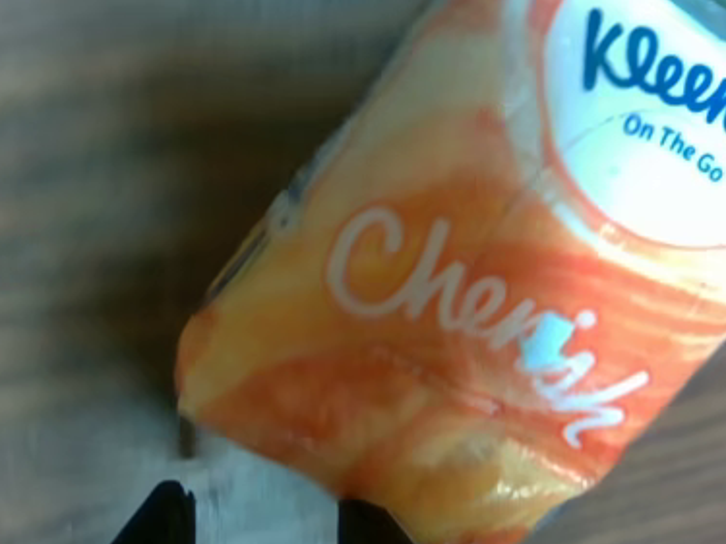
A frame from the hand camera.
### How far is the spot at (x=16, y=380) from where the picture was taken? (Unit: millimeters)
95 mm

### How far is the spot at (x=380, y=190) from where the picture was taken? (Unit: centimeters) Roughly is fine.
8 cm

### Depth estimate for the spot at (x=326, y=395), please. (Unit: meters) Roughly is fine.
0.08 m

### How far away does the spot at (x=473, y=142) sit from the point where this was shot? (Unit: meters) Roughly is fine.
0.08 m

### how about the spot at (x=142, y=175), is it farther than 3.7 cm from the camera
yep

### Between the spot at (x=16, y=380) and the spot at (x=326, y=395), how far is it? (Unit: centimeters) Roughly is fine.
5 cm

